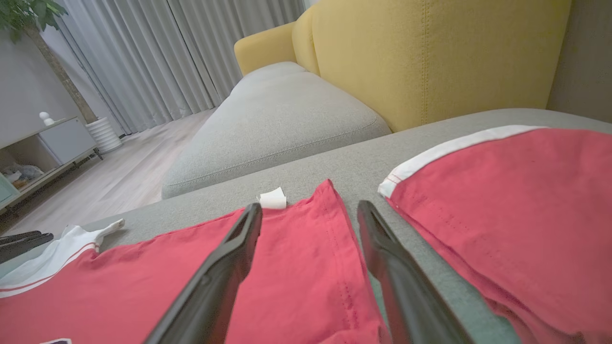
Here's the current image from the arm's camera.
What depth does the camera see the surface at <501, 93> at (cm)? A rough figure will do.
43 cm
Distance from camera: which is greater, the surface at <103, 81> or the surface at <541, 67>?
the surface at <103, 81>
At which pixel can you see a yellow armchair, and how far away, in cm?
<430, 58>, 41 cm
